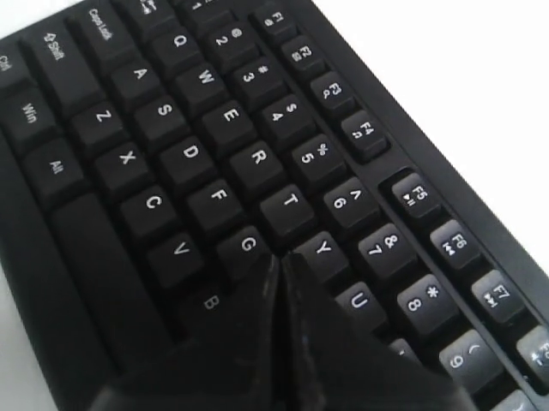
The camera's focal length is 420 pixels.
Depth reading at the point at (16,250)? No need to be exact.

Seen from the camera, the point at (16,250) lies at a depth of 137 millimetres.

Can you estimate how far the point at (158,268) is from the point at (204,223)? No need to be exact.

The vector from the point at (204,223) to the point at (158,268) has a length of 19 millimetres.

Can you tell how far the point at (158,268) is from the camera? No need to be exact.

Measured from the camera, the point at (158,268) is 130 millimetres away.

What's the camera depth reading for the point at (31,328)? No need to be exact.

The depth of the point at (31,328) is 131 millimetres.

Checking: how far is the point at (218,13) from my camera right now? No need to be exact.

In camera coordinates, the point at (218,13) has a depth of 163 millimetres.

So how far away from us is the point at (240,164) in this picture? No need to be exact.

The distance from the camera to the point at (240,164) is 141 millimetres.

